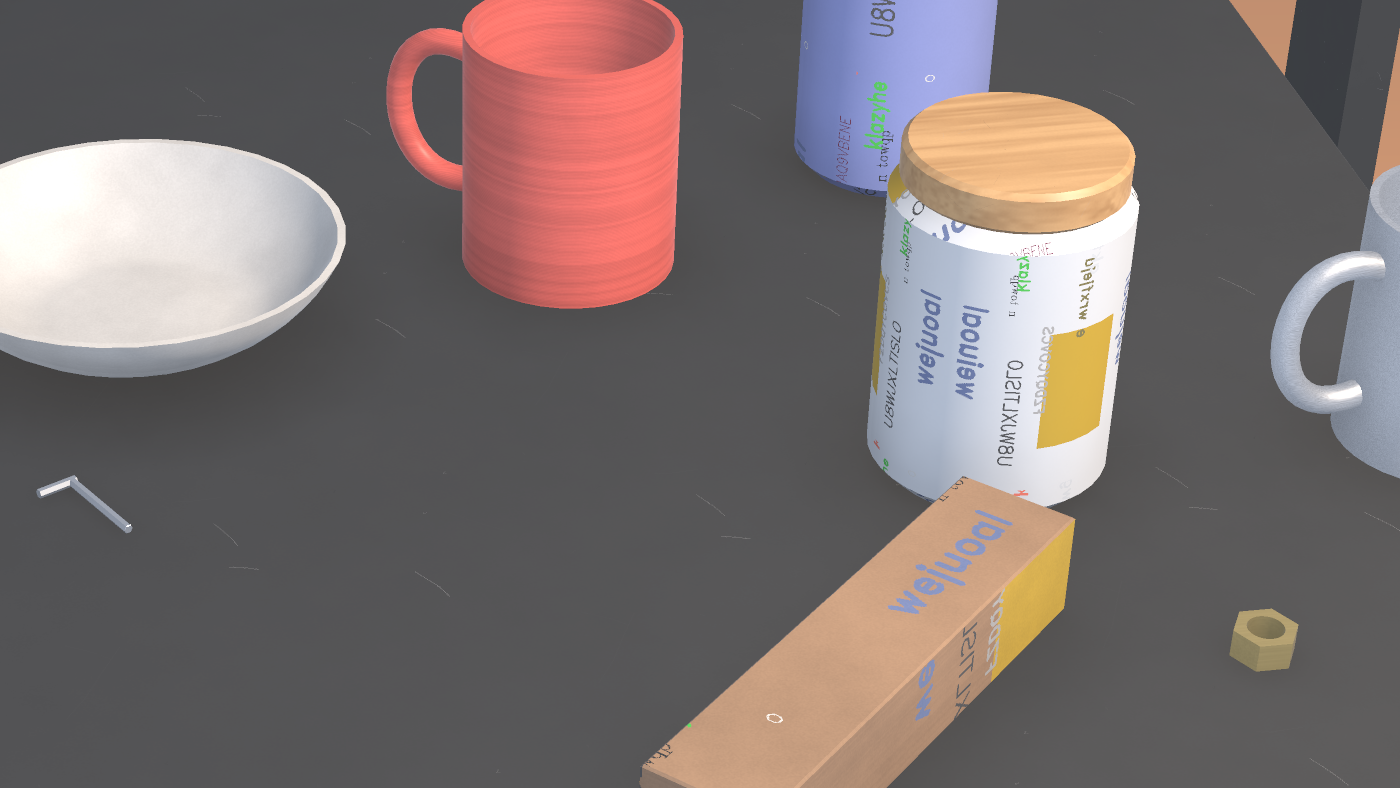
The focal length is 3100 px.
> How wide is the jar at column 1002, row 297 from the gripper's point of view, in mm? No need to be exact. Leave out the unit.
83
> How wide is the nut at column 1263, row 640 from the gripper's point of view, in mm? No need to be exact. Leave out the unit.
19
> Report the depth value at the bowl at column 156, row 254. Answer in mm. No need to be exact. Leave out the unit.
1183
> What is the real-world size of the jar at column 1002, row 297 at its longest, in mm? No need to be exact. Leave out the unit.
133
